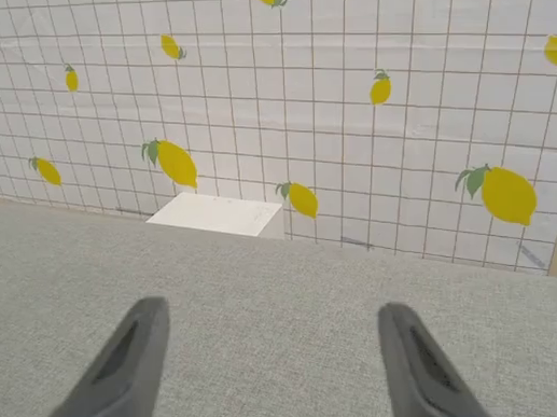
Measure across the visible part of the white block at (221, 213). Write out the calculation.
Real size ≈ 23.5 cm
Opposite edges: (162, 206), (283, 222)
Size in pixels = √((283 − 162)² + (222 − 206)²) = 122 px
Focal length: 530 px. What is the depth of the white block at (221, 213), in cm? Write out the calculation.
Distance = focal length × real size ÷ size in pixels = 530 × 23.5 ÷ 122 = 102.1 cm
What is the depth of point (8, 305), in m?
0.37
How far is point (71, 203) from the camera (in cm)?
120.1
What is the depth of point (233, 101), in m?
0.92
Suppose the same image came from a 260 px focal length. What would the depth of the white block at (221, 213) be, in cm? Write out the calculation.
Distance = focal length × real size ÷ size in pixels = 260 × 23.5 ÷ 122 = 50.1 cm
